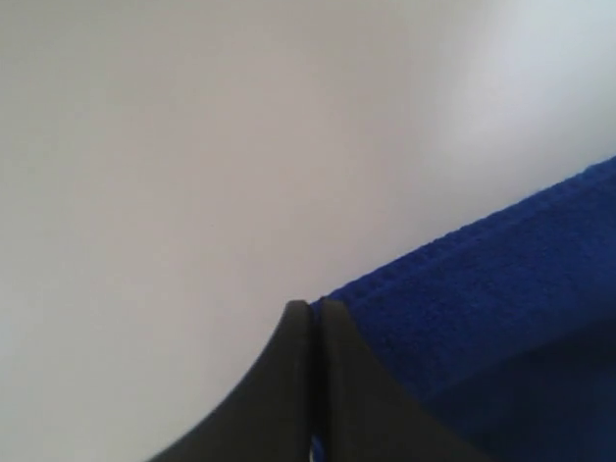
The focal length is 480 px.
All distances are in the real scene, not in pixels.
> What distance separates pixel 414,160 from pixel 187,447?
They're about 21 cm apart.
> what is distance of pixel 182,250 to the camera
That's 23 cm.
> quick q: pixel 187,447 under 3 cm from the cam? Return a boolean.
False
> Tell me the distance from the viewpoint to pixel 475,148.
Its depth is about 25 cm.
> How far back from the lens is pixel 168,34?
It's about 29 cm away.
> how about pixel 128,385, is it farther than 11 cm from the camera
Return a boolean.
True
